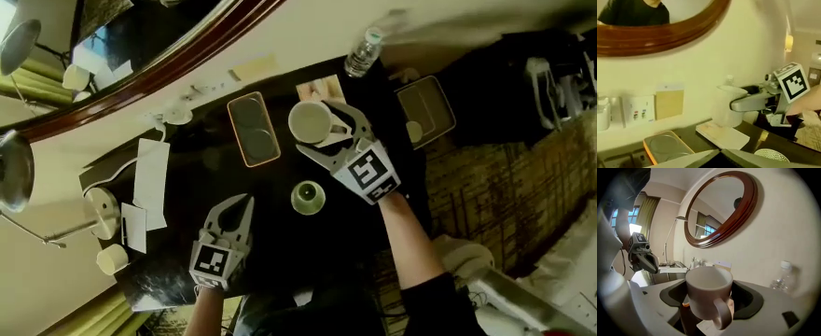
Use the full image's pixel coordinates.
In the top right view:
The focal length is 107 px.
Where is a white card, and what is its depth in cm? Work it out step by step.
Location: (722, 136)
Edges: (696, 127), (744, 145)
Size in pixels = √((744 − 696)² + (145 − 127)²) = 51 px
Real size ≈ 18.3 cm
Depth = focal length × real size ÷ size in pixels = 107 × 18.3 ÷ 51 = 38.4 cm
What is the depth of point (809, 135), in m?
1.889
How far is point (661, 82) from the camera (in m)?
0.300
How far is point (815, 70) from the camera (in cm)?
306.0
